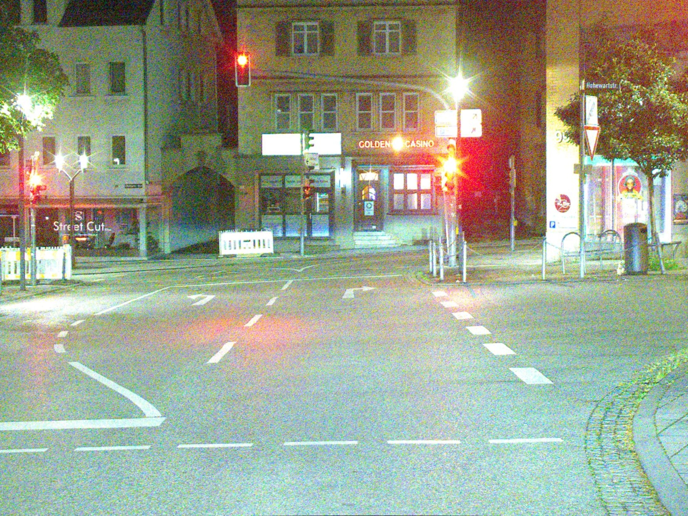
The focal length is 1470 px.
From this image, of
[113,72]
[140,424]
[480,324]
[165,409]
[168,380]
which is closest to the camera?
[140,424]

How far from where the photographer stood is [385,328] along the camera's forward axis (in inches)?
839

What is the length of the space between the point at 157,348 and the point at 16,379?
3.79m

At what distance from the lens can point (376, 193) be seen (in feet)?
219

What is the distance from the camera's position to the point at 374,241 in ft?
209

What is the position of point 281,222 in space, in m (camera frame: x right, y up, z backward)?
(-2.68, 1.51, -63.88)

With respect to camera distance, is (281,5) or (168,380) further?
(281,5)

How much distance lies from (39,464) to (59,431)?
146cm

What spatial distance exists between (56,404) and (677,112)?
21.0 metres

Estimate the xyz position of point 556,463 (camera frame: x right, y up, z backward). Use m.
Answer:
(1.35, -1.30, -9.36)

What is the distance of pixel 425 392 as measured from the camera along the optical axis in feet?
43.2

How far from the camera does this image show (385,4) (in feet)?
206

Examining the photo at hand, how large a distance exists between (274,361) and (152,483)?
7.82 m

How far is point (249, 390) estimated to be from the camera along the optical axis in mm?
13568

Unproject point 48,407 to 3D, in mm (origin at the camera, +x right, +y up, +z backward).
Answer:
(-2541, -1280, -12705)

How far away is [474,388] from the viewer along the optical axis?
13.5m

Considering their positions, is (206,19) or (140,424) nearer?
(140,424)

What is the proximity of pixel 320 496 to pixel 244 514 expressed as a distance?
0.59 meters

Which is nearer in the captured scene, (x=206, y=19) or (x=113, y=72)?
(x=113, y=72)

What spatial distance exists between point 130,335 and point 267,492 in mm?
13395

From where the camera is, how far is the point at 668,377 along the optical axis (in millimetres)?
13811

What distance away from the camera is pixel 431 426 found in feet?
36.1

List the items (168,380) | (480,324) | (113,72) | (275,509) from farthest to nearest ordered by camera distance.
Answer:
(113,72), (480,324), (168,380), (275,509)
